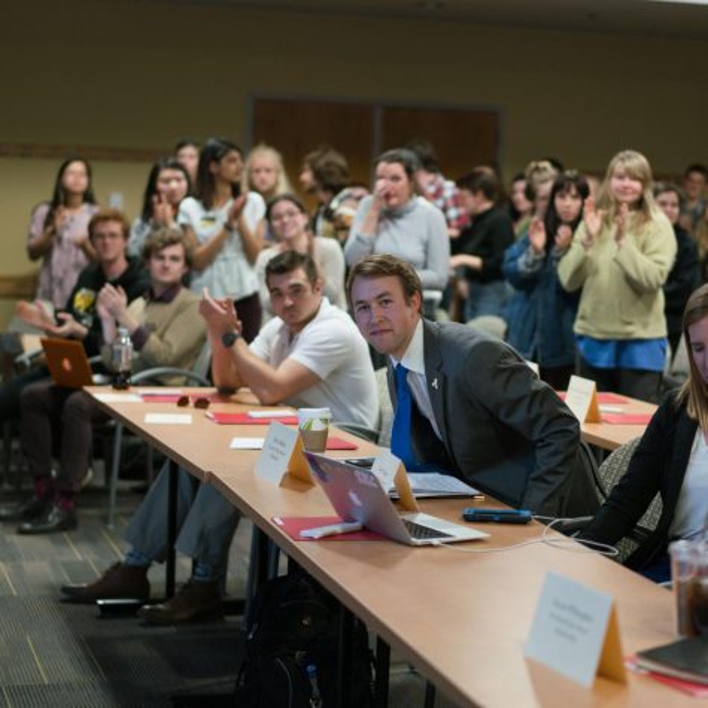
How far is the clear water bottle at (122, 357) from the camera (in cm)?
536.7
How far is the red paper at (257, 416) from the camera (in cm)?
446.1
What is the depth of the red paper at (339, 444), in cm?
395.1
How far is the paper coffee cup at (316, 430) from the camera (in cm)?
371.3
